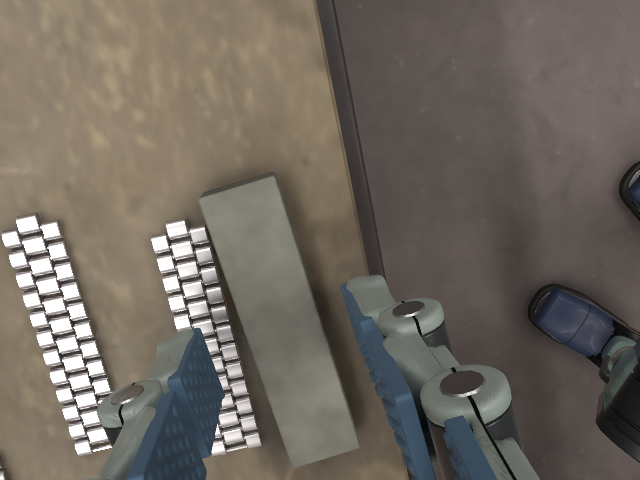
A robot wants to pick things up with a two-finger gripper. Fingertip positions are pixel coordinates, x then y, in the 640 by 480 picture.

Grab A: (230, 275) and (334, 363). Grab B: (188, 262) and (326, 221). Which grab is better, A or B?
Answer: B

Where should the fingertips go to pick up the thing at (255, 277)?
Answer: [[216, 340], [351, 299]]

